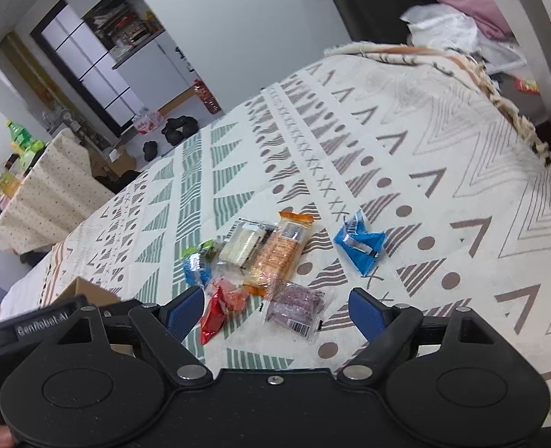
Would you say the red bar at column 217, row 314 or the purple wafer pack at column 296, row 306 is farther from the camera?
the red bar

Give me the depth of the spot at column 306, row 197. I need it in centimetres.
34.2 centimetres

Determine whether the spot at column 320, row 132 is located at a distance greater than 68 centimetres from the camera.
nope

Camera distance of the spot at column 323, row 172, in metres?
0.353 metres

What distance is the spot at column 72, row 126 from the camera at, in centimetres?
232.6 centimetres

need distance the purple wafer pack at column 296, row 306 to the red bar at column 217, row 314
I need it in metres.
0.090 metres

